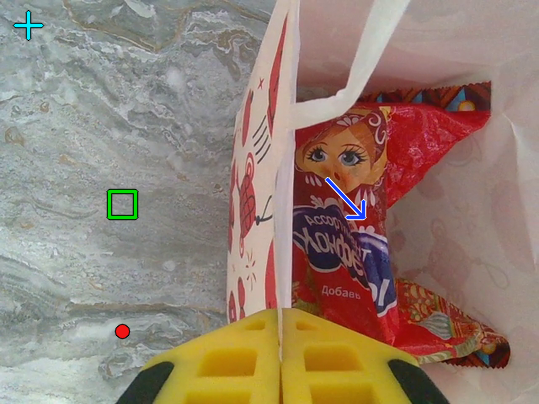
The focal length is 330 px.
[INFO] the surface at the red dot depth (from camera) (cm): 29.3
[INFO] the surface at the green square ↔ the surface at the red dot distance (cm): 11.4
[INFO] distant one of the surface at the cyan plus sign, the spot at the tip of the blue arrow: surface at the cyan plus sign
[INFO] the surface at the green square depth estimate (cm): 29.3
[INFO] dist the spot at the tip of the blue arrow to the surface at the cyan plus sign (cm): 31.2
